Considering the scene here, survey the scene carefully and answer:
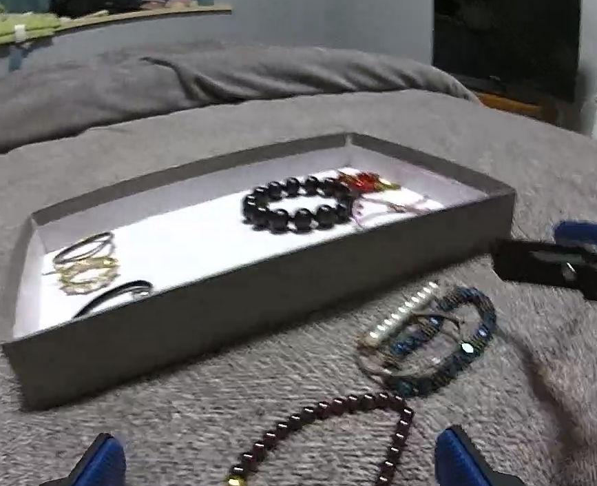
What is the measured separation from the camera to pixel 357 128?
0.587m

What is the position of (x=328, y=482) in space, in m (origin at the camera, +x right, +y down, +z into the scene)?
(0.010, 0.072, 0.114)

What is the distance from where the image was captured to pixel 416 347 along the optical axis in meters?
0.172

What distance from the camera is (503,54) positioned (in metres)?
1.449

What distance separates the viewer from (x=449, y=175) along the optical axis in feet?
1.000

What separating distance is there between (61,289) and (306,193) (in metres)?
0.200

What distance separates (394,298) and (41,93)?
817 millimetres

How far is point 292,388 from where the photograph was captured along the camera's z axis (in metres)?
0.151

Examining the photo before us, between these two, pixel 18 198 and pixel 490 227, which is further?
pixel 18 198

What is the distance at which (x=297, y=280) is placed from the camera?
18.2cm

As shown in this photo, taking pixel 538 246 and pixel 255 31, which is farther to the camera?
pixel 255 31

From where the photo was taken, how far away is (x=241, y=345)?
0.174 metres

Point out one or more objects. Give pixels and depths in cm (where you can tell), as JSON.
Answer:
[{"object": "white pearl strand", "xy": [401, 315]}, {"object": "shallow grey tray", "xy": [253, 308], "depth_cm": 17.6}, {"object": "blue bead bracelet", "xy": [446, 342]}]

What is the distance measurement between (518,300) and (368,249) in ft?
0.279

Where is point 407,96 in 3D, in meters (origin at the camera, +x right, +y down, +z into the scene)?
(0.243, -0.336, 0.902)

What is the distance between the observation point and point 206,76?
0.794 metres

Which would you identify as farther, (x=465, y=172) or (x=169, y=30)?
(x=169, y=30)

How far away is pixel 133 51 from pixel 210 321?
1.309m
